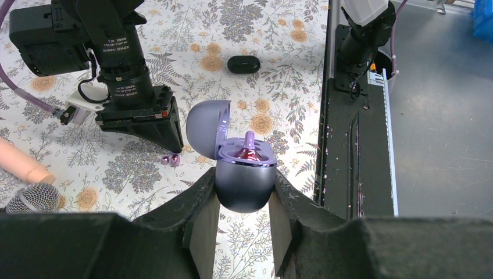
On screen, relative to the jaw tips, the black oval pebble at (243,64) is higher.
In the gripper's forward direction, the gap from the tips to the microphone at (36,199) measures 7.2 cm.
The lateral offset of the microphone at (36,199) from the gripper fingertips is 28.0 cm to the left.
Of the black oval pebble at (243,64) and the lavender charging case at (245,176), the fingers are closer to the lavender charging case.
